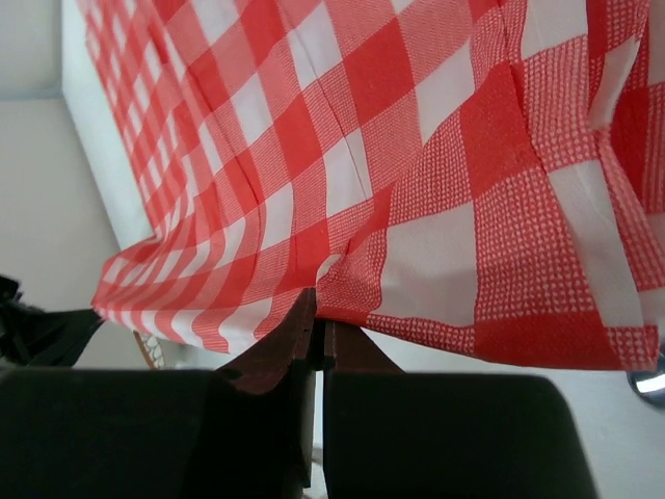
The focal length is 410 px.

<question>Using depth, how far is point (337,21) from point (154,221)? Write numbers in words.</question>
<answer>Thirty-six centimetres</answer>
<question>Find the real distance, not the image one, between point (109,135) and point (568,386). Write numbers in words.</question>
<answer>Sixty-three centimetres</answer>
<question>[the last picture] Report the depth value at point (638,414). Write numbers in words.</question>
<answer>Thirteen centimetres</answer>
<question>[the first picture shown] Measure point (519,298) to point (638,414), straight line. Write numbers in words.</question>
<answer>Eight centimetres</answer>
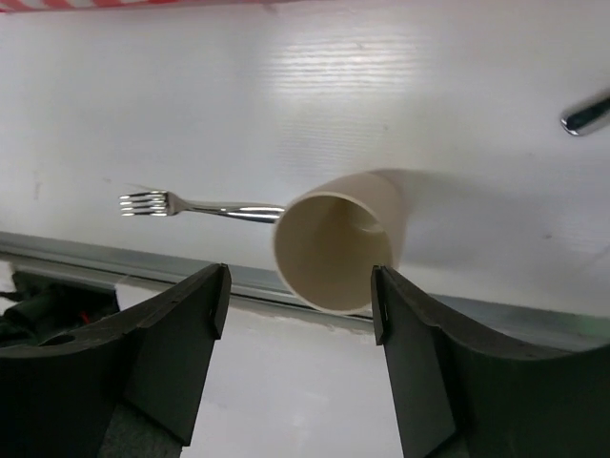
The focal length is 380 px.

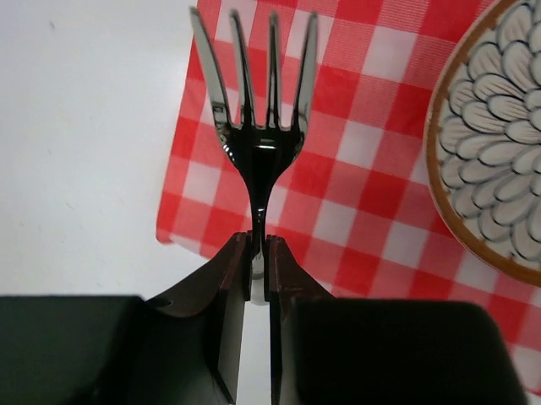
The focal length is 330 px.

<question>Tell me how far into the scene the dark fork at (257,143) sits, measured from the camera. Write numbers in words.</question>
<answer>Thirteen centimetres</answer>
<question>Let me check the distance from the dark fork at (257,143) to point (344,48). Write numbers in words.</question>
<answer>Fifteen centimetres</answer>
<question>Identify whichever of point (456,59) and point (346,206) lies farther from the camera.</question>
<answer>Point (346,206)</answer>
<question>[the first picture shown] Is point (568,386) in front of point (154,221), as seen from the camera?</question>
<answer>Yes</answer>
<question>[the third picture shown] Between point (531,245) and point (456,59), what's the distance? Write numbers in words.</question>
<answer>Fourteen centimetres</answer>
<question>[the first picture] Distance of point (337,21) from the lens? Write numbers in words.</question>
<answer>Eighteen centimetres</answer>
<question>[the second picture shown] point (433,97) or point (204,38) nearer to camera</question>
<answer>Point (433,97)</answer>
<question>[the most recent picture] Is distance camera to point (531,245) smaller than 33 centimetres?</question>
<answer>Yes</answer>
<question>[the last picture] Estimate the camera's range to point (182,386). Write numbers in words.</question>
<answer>Six centimetres</answer>
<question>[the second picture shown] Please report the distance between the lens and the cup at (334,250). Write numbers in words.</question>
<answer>Twenty-eight centimetres</answer>
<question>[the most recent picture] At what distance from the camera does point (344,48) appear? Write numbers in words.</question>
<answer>Twenty-three centimetres</answer>
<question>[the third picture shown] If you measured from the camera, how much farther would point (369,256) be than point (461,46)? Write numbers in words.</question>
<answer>Seven centimetres</answer>
